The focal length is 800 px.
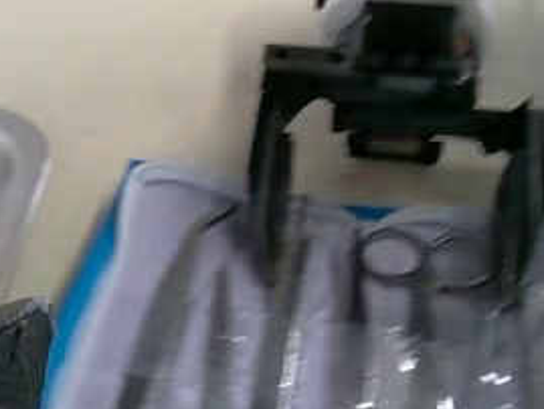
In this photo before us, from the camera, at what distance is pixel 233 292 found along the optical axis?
267mm

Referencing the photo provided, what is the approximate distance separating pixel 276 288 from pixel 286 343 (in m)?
0.024

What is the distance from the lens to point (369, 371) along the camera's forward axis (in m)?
0.241

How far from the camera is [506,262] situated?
26.2cm

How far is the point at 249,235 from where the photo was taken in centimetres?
28.6

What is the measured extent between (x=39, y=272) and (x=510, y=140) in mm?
175

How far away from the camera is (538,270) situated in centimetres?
27.2

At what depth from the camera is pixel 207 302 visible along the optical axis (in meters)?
0.263

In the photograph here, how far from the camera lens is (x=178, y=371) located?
24.3 centimetres

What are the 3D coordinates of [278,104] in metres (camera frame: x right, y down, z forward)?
(0.002, -0.035, 0.287)

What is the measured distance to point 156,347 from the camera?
250mm

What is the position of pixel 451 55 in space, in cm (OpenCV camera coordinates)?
(6.4, -5.3, 28.9)

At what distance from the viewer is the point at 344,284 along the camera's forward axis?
269mm

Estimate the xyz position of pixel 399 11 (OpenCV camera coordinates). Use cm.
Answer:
(4.5, -6.8, 28.6)
